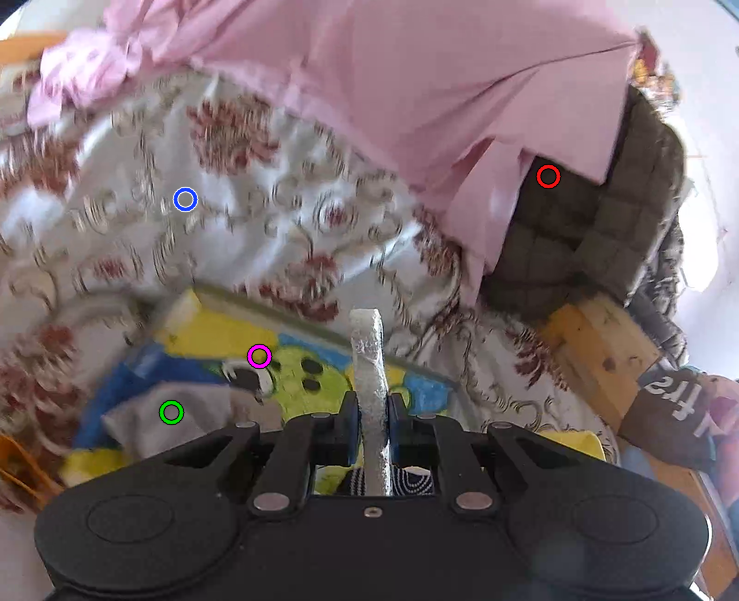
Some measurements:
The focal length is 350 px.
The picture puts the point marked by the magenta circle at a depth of 33.0 cm.
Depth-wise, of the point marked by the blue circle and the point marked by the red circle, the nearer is the point marked by the blue circle.
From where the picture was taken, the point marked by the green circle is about 18.1 cm away.
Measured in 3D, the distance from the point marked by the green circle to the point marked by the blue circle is 26.3 cm.
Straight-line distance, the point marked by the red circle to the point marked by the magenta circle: 62.3 cm.
